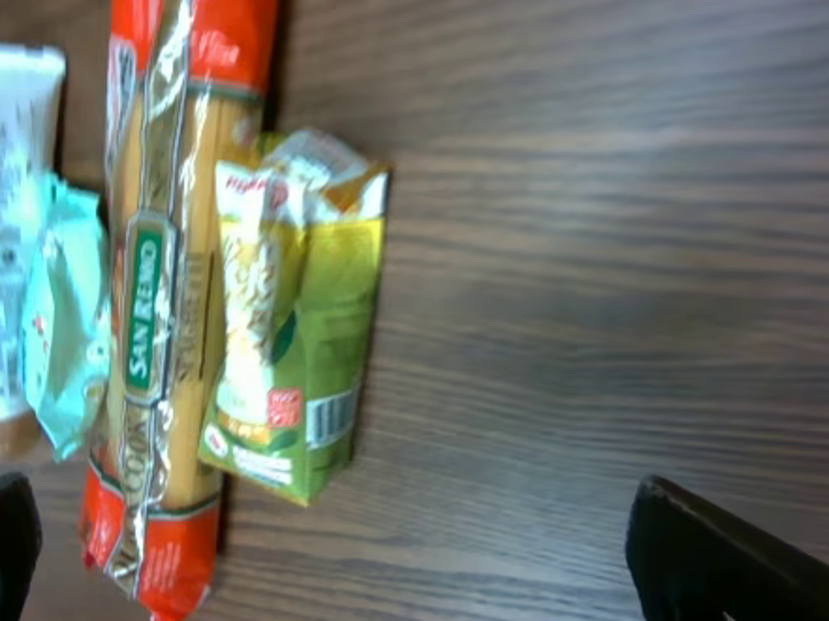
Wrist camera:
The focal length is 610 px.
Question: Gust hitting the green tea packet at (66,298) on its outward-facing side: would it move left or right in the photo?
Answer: right

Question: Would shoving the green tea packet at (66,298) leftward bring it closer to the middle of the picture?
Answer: no

